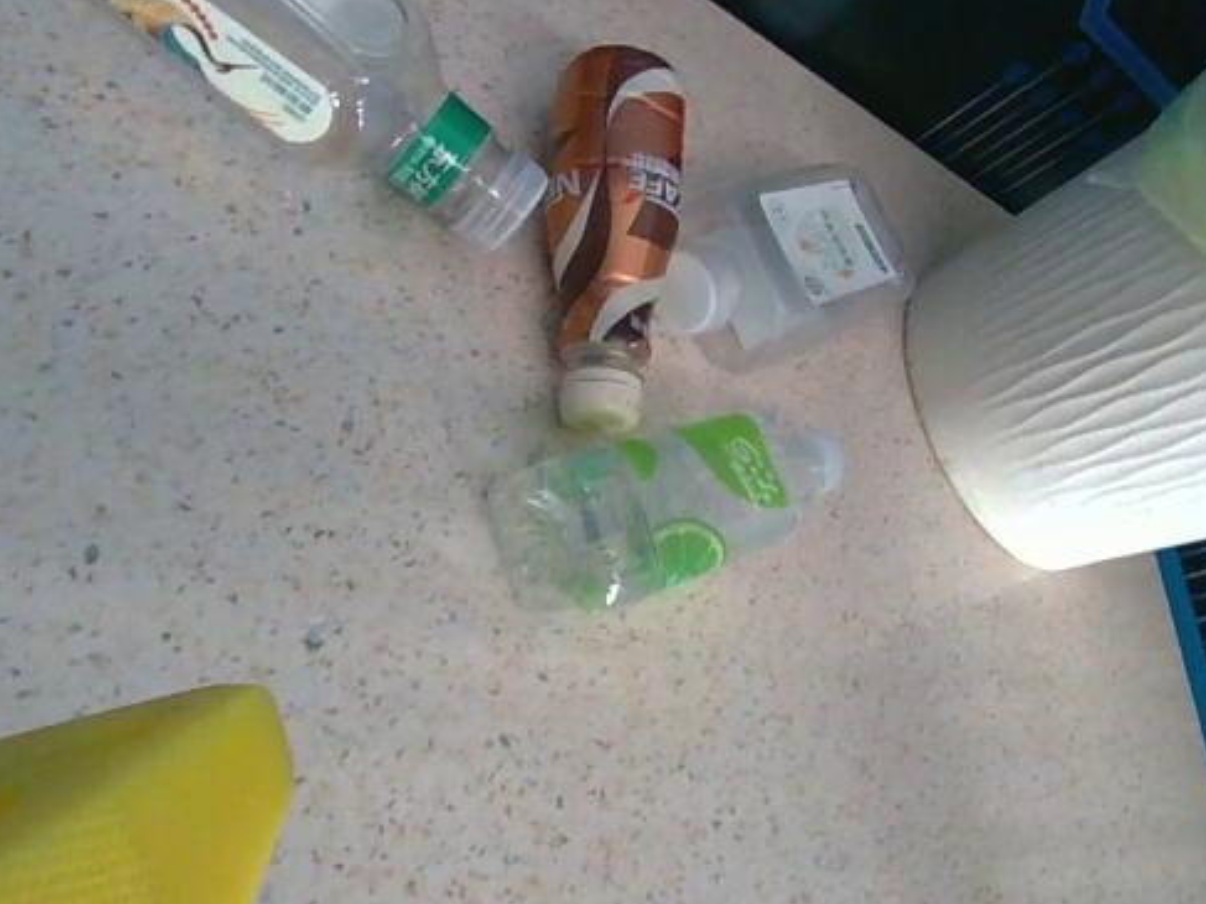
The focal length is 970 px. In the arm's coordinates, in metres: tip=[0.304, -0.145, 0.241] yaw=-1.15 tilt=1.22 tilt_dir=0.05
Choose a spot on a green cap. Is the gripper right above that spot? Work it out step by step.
Green cap: pixel (442, 152)
Spot straight below the gripper: (86, 902)
Gap right in the picture ≈ 0.019 m
Gap up in the picture ≈ 0.235 m
Picture right, in the arm's axes = (cos(yaw), sin(yaw)) = (cos(-1.15), sin(-1.15)) = (0.408, -0.913)
Picture up, in the arm's axes = (-sin(yaw), cos(yaw)) = (0.913, 0.408)
Move = gap right × picture right + gap up × picture up = 0.019 × (0.408, -0.913) + 0.235 × (0.913, 0.408) = (0.222, 0.079) m
Goal = tip + move = (0.304, -0.145) + (0.222, 0.079) = (0.526, -0.066) m
Length of the move = √(0.222² + 0.079²) = 0.236 m
Lined up (within 0.02 m)? 0.236 ≥ 0.02, so no
